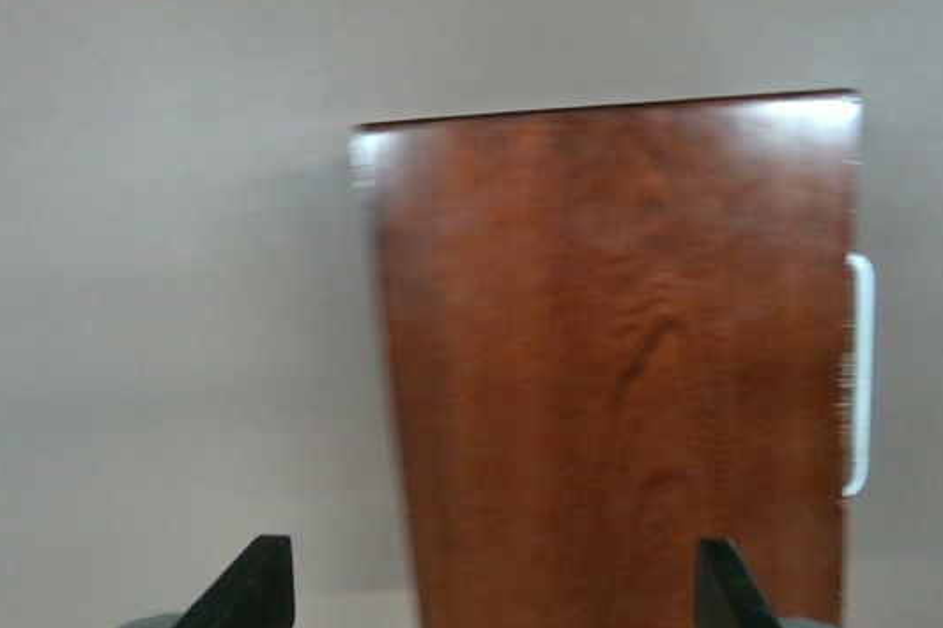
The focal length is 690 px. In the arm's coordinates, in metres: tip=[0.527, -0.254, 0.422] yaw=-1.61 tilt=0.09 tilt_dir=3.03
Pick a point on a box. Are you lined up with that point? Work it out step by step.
Box: at (620, 395)
Going straight down, the gripper lands at: (520, 358)
Gap right in the image ~ 0.055 m
Gap up in the image ~ -0.023 m
Image right, in the arm's axes = (cos(yaw), sin(yaw)) = (cos(-1.61), sin(-1.61)) = (-0.039, -0.999)
Image up, in the arm's axes = (-sin(yaw), cos(yaw)) = (0.999, -0.039)
Move = gap right * image right + gap up * image up = 0.055 * (-0.039, -0.999) + (-0.023) * (0.999, -0.039) = (-0.025, -0.054) m
New position = tip + move = (0.527, -0.254) + (-0.025, -0.054) = (0.502, -0.308) m
Length of the move = sqrt((-0.025)**2 + (-0.054)**2) = 0.060 m
Lined up (within 0.02 m)? 0.060 >= 0.02, so no
